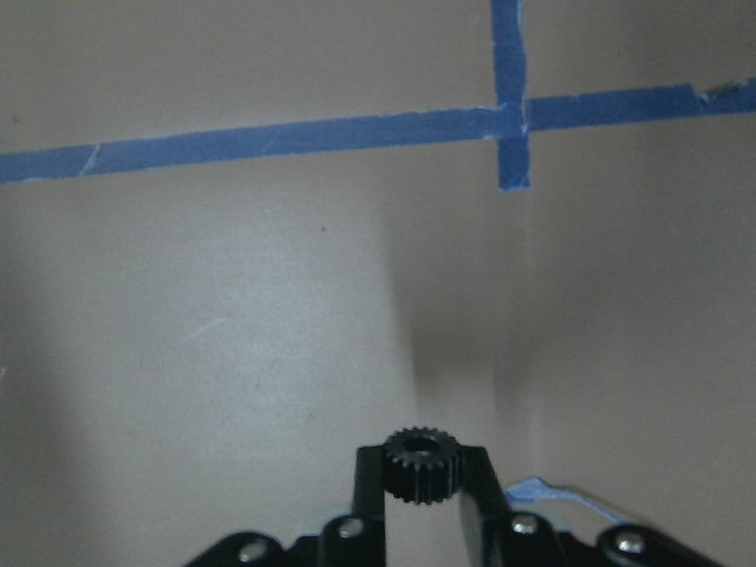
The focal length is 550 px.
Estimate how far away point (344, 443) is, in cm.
19.7
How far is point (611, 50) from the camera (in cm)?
16.6
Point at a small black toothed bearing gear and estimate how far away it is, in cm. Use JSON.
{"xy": [421, 455], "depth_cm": 14.9}
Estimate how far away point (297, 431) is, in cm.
19.7
